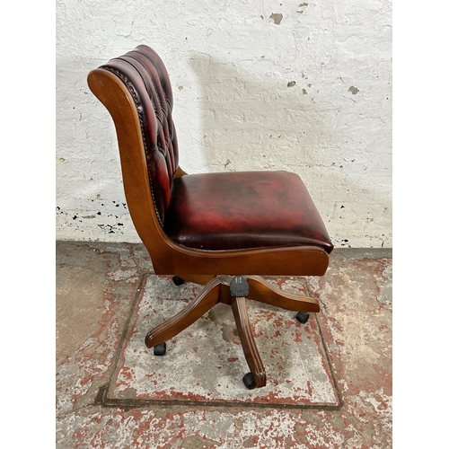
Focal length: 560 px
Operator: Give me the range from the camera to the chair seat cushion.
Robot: The chair seat cushion sits about 1.59 m away.
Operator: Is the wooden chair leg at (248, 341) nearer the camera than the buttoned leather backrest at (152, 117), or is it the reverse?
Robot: The buttoned leather backrest is the nearer one.
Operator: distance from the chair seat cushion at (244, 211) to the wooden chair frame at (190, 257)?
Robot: Roughly 0.20 m.
